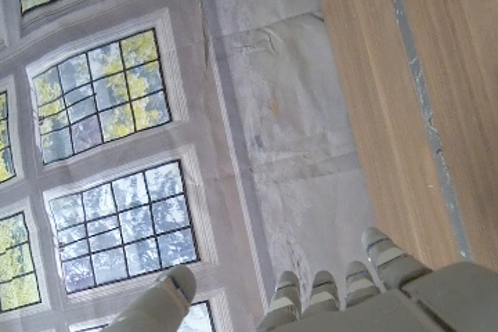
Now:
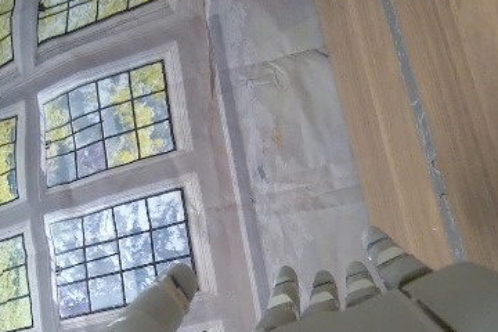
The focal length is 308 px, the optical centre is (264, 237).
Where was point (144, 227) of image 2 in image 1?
[143, 200]
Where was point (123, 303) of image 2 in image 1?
[128, 276]
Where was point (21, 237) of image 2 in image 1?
[21, 215]
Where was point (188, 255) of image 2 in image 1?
[189, 226]
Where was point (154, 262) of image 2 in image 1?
[155, 234]
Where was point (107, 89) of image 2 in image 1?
[98, 60]
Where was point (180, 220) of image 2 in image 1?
[179, 192]
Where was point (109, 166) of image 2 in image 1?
[105, 140]
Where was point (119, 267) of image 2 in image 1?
[121, 241]
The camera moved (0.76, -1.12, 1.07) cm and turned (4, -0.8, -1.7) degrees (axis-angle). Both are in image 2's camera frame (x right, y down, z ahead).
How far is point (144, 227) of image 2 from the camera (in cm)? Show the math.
Match in image 1: (143, 200)
Lens distortion: small
Corrected for the turn = (143, 200) rotated by (-4, 0.8, 1.7) degrees = (149, 218)
Parallax in y = 218 − 227 = -9 px, too small to triangulate
Depth by eye ≈ 55.4 cm
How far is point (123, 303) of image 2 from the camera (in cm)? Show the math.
Match in image 1: (128, 276)
Lens distortion: small, but non-square pixels can throw off triangulation
Depth by eye ≈ 54.7 cm
